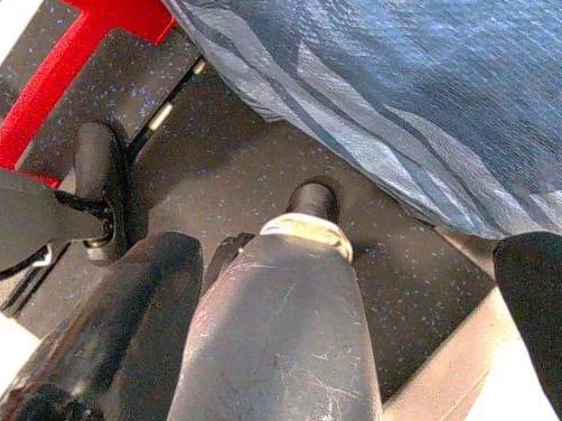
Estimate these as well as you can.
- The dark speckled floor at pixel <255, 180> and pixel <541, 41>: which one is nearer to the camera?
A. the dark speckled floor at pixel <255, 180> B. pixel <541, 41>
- B
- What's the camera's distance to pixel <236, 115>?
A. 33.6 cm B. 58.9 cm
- B
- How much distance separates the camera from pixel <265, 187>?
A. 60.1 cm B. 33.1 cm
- A
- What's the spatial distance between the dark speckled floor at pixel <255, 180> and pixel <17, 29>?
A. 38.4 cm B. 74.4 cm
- A
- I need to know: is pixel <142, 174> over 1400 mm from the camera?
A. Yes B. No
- B
